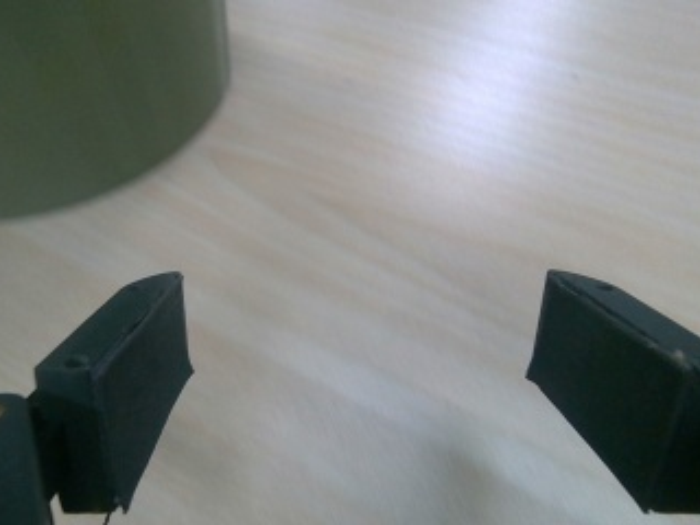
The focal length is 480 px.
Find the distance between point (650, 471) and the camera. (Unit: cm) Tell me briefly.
Somewhere near 7.2 centimetres.

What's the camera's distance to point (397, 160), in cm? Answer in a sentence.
The camera is 18.9 centimetres from point (397, 160).

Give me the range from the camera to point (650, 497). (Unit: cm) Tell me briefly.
Around 7.2 centimetres.

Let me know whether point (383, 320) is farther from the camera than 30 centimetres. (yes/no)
no

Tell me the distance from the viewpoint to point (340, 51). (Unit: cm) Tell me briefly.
Roughly 22.8 centimetres from the viewpoint.

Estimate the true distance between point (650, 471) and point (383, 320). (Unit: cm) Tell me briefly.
About 8.6 centimetres apart.

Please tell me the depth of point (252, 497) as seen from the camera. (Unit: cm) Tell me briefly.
Estimated at 12.1 centimetres.

